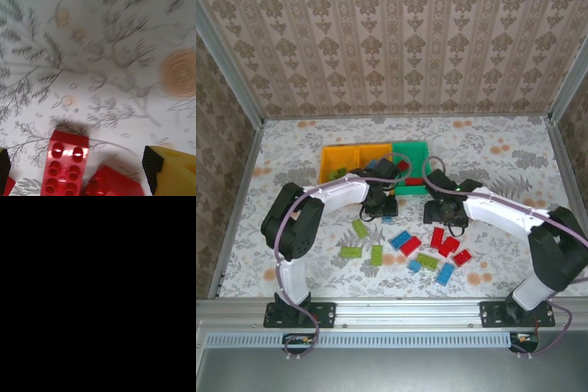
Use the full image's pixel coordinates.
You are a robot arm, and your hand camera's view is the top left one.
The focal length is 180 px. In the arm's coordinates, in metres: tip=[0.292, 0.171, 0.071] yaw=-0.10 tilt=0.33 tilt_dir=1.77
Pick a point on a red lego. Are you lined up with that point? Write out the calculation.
Red lego: pixel (66, 164)
Where the gripper would land: (82, 121)
Offset right in the image ~ -0.012 m
Offset up in the image ~ -0.030 m
Image right, in the arm's axes = (cos(yaw), sin(yaw)) = (cos(-0.10), sin(-0.10)) = (0.995, -0.100)
Image up, in the arm's axes = (-sin(yaw), cos(yaw)) = (0.100, 0.995)
Move = offset right * image right + offset up * image up = -0.012 * (0.995, -0.100) + (-0.030) * (0.100, 0.995) = (-0.015, -0.029) m
Target = tip + move = (0.292, 0.171) + (-0.015, -0.029) = (0.277, 0.142) m
Length of the move = sqrt((-0.015)**2 + (-0.029)**2) = 0.033 m
Lined up (within 0.02 m)? 0.033 >= 0.02, so no
